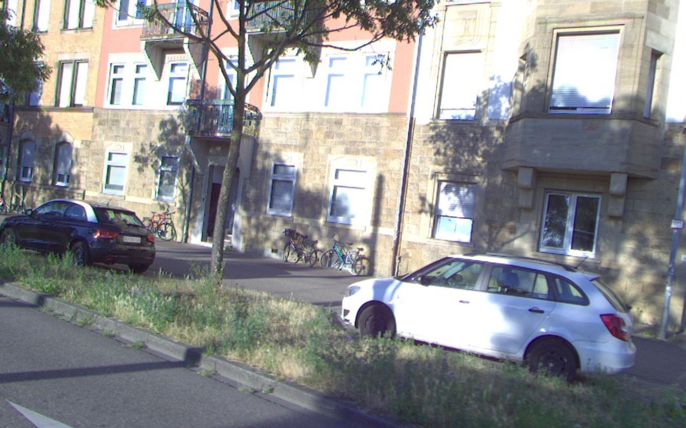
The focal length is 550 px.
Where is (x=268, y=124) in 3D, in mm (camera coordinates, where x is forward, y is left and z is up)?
(19789, 2644, 3064)

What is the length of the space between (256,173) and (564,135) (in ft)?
35.1

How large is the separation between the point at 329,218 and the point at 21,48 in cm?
1000

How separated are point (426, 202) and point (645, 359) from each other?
26.8ft

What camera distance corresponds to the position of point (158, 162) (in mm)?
22479

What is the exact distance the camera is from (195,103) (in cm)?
2125

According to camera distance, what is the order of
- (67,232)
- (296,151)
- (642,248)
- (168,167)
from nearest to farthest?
1. (67,232)
2. (642,248)
3. (296,151)
4. (168,167)

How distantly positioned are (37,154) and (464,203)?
20.9m

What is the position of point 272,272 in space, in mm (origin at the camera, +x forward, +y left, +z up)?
(15892, 2051, -1644)

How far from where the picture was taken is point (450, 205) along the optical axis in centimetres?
1655

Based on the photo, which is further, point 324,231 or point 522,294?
point 324,231

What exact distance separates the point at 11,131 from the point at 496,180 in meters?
24.0

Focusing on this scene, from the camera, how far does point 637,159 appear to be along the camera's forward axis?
43.6 ft

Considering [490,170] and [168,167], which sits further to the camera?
[168,167]

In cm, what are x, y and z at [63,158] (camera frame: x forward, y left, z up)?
(2568, 1289, 246)

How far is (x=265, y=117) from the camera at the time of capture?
783 inches

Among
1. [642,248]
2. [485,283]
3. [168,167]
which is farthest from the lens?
[168,167]

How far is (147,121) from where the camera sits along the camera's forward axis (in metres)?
22.8

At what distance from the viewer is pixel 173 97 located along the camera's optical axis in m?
22.5

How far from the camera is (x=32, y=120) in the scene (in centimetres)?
2671

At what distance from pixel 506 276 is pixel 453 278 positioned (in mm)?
753

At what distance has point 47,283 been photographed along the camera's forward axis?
331 inches
